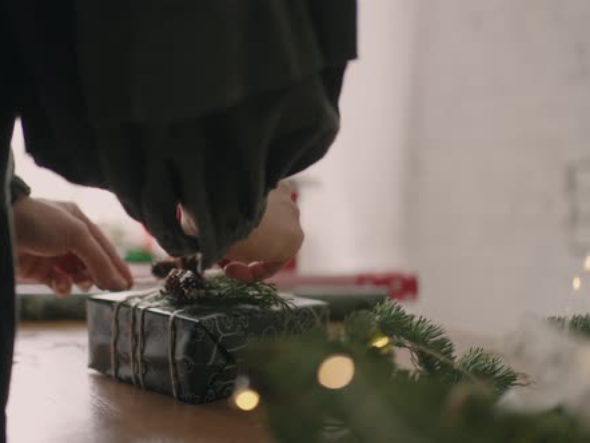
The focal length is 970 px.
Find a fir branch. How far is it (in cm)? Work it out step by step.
Location: (242, 294)
Edges: (206, 288), (290, 303)
Size in the image = sqrt((290 - 206)^2 + (303 - 288)^2) = 85 px
Actual size ≈ 8.0 cm
Depth = focal length * actual size / size in the image = 970 * 8.0 / 85 = 91.3 cm
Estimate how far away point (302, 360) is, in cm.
49.9
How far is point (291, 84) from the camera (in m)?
0.573
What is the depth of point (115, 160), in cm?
61.2
